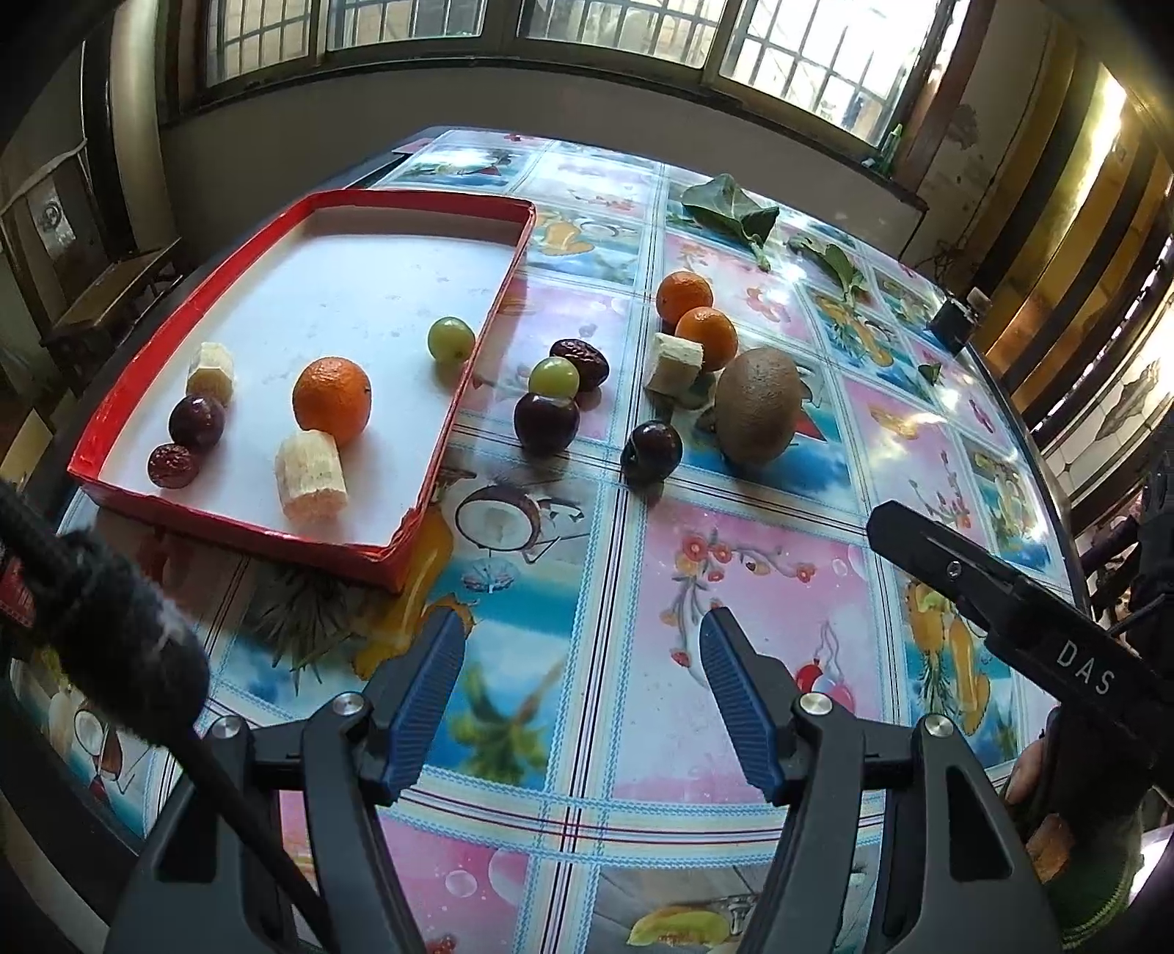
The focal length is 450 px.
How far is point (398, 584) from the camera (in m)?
0.138
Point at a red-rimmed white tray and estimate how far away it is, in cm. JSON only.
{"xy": [352, 273], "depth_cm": 24.2}
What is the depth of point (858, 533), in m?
0.203
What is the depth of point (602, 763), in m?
0.128
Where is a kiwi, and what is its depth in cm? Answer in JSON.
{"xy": [760, 389], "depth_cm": 18.8}
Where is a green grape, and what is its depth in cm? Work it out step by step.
Pixel: (552, 379)
Edge pixels: (529, 377), (579, 377)
Apparent span = 579 − 529 = 50 px
Physical span ≈ 2.2 cm
Distance from the camera = focal length × physical span / apparent span = 450 × 2.2 / 50 = 19.8 cm
